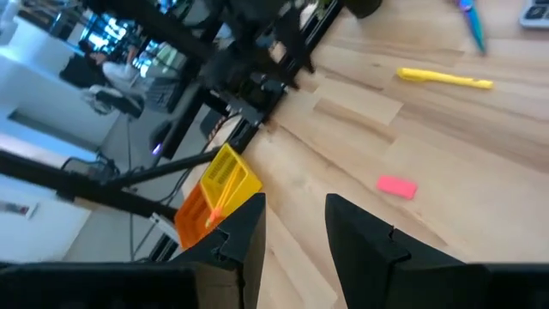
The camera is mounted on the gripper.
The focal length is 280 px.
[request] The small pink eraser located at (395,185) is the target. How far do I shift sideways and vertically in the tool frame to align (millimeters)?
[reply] Aligning the claw with the small pink eraser located at (395,185) in the tool frame takes 155 millimeters right and 112 millimeters down.
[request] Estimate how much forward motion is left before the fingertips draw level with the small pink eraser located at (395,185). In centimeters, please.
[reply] 24 centimeters.
